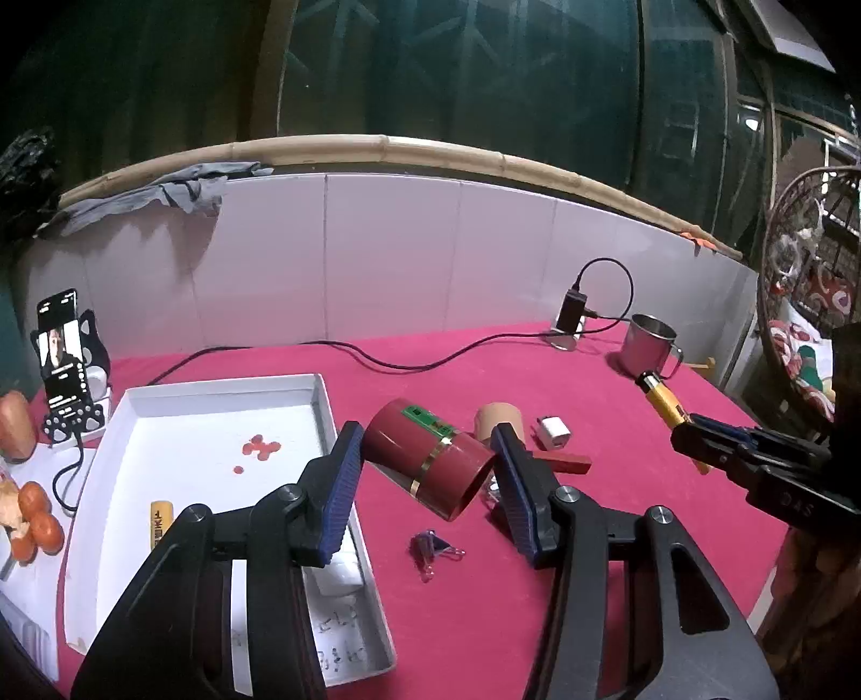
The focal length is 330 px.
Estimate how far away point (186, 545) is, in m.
0.05
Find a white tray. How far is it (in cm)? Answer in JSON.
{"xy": [226, 385], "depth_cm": 32.3}
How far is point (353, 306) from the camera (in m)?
0.49
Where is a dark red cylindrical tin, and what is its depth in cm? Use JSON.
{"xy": [430, 460], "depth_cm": 10.0}
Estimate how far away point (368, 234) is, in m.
0.44
